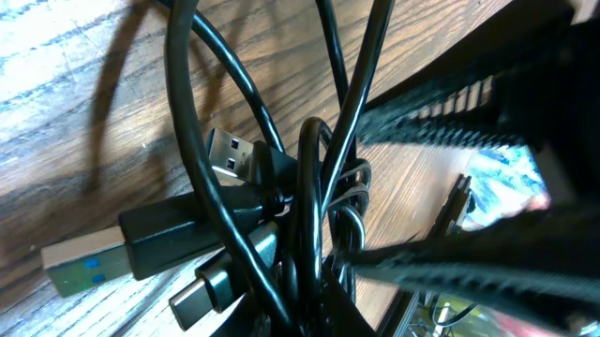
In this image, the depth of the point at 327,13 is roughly 13 cm.
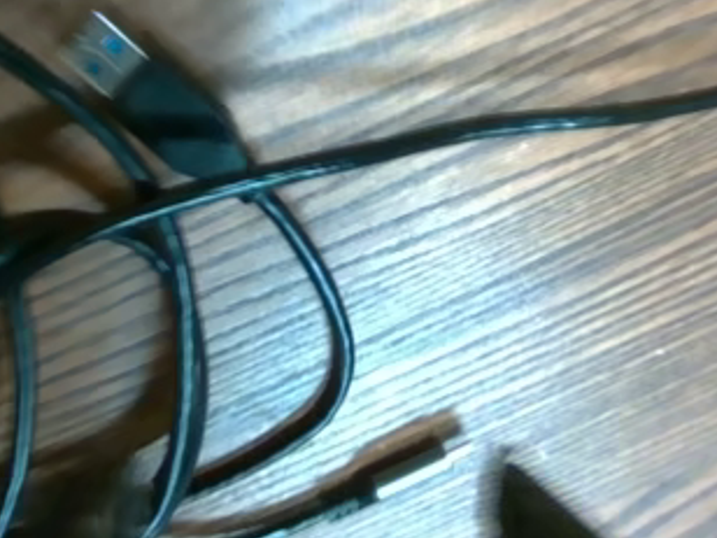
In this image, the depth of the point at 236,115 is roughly 16 cm.
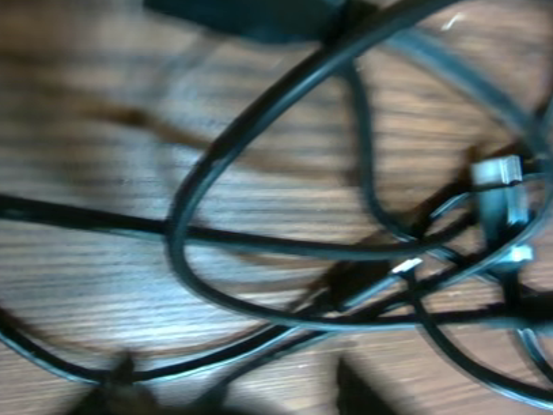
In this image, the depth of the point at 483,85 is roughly 11 cm.
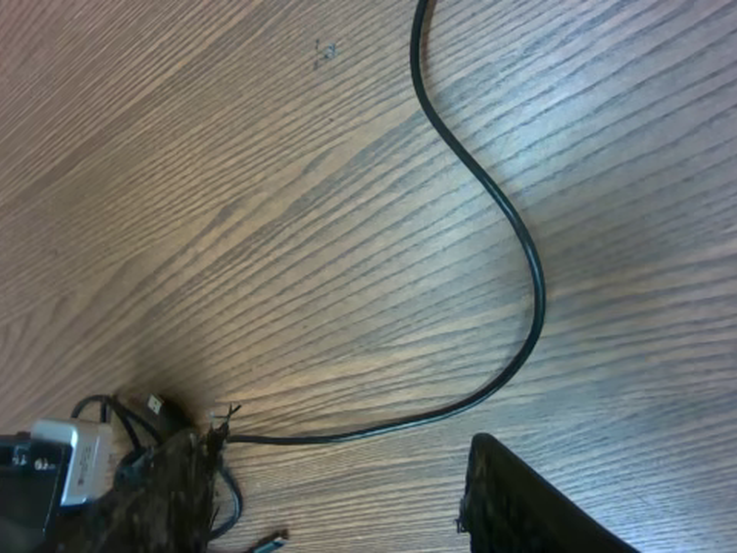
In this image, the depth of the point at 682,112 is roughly 23 cm.
